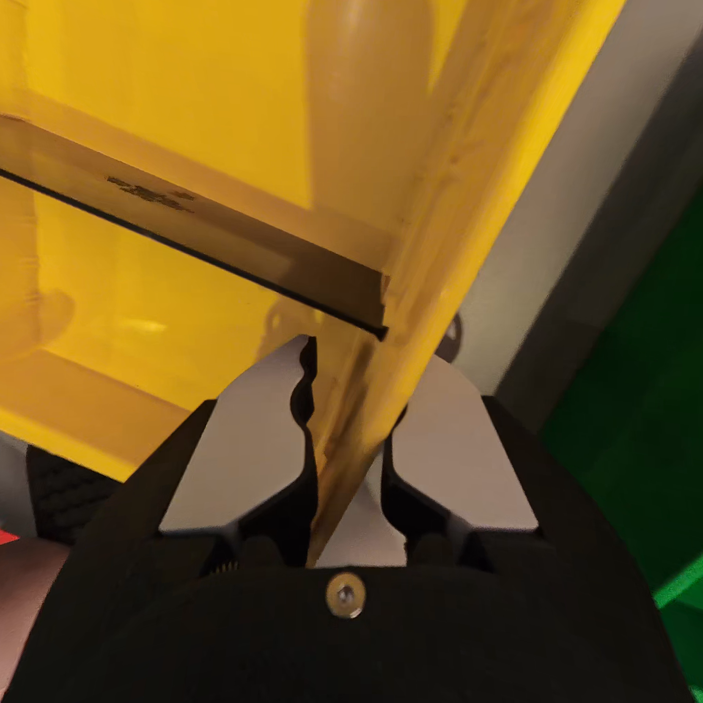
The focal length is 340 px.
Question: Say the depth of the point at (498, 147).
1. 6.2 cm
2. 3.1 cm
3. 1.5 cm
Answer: 1. 6.2 cm

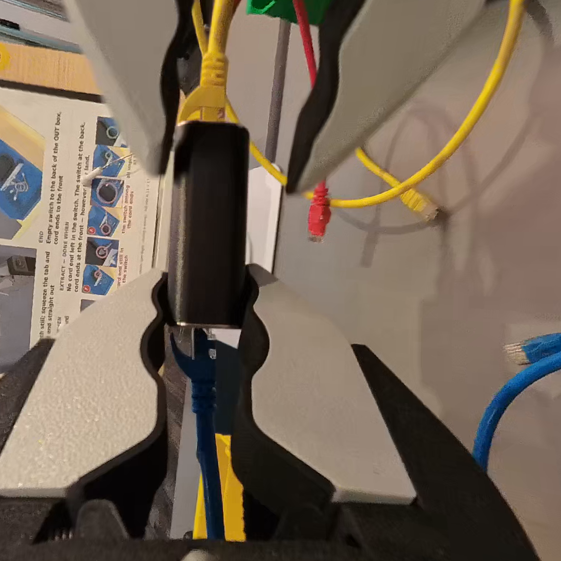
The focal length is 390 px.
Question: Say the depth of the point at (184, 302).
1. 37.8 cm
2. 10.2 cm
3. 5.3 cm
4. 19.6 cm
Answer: 2. 10.2 cm

